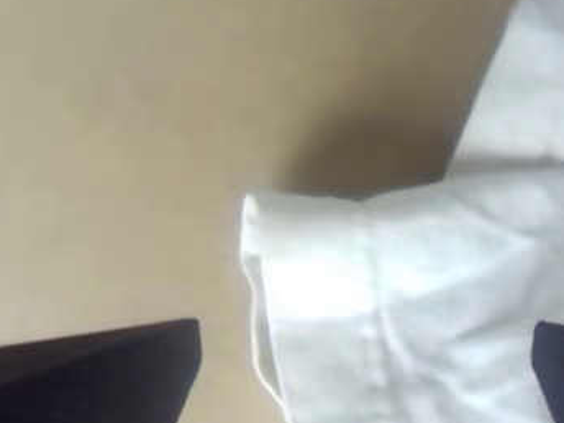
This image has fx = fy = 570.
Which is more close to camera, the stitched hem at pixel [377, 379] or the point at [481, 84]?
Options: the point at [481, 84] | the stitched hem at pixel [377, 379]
the stitched hem at pixel [377, 379]

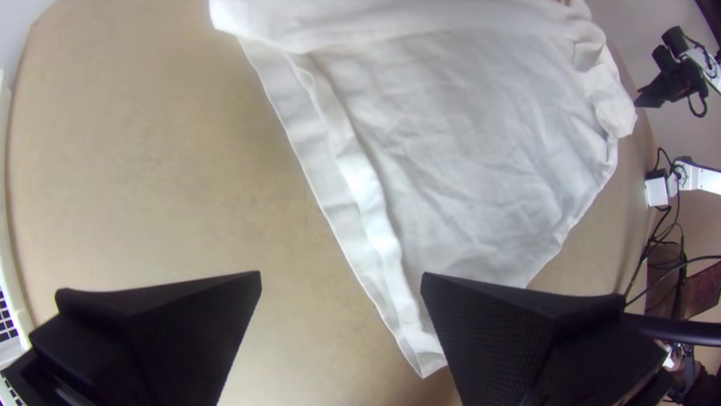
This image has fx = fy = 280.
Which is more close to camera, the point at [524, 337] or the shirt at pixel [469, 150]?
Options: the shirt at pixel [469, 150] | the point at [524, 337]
the point at [524, 337]

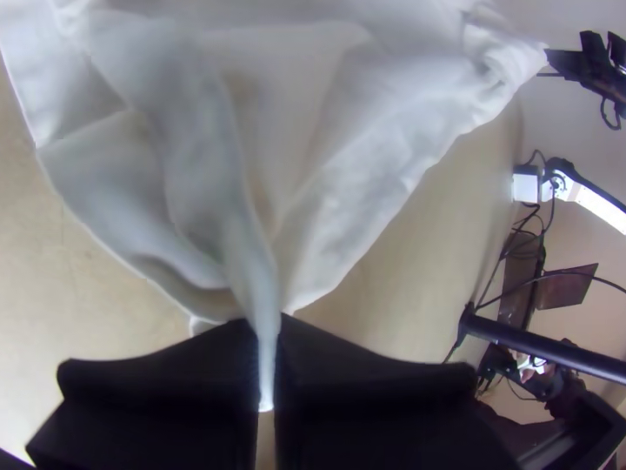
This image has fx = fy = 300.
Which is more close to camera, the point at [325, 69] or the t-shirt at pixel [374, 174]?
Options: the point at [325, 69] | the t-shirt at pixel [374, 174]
the point at [325, 69]

